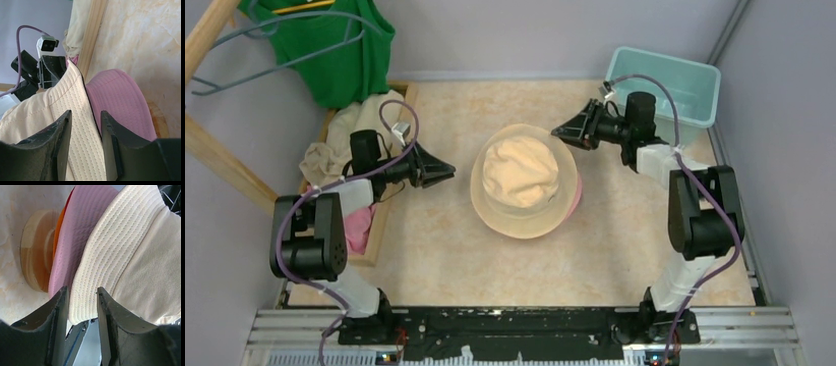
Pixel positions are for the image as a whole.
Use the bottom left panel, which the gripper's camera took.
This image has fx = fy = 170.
For alignment with the red hat at (70, 196), the direction of travel is left.
For alignment with the round wooden disc at (33, 250), the direction of travel is left.
